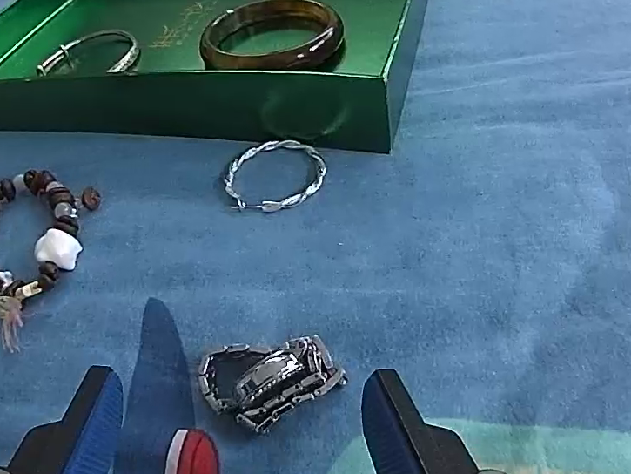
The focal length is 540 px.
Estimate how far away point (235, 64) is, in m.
0.25
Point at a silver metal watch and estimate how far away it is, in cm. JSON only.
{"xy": [273, 377], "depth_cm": 14.0}
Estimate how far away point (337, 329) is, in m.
0.16
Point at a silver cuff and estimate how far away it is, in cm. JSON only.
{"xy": [90, 53], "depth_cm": 32.2}
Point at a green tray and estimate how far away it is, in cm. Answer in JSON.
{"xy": [157, 114], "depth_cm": 23.3}
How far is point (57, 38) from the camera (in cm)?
36.5
